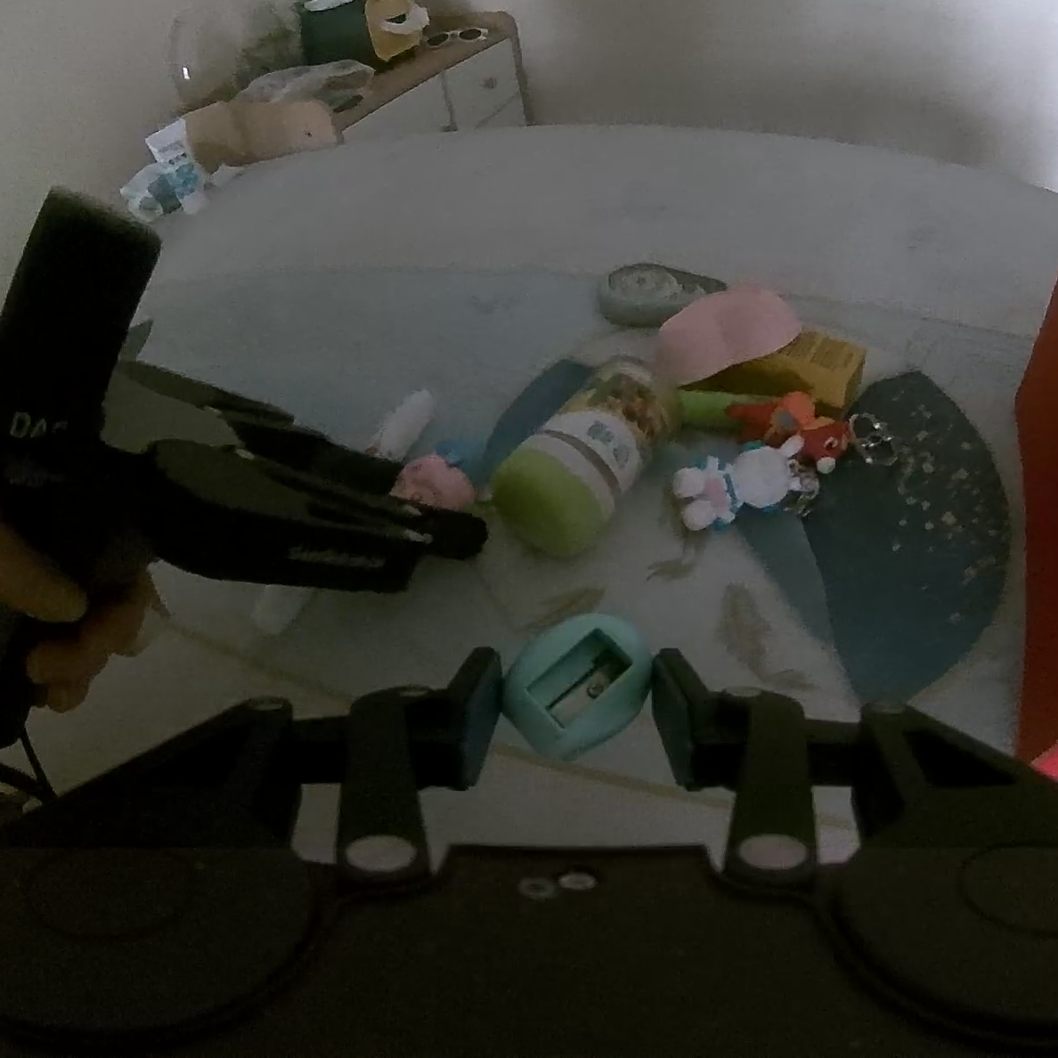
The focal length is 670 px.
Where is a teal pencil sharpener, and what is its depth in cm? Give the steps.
Location: (581, 681)
Opposite edges: (518, 728), (640, 639)
Apparent span = √((640 - 518)² + (728 - 639)²) = 151 px
Physical span ≈ 2.8 cm
Depth = focal length · physical span / apparent span = 670 · 2.8 / 151 = 12.4 cm
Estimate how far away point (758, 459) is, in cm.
26.7
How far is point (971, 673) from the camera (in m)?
0.21
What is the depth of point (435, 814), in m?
0.21
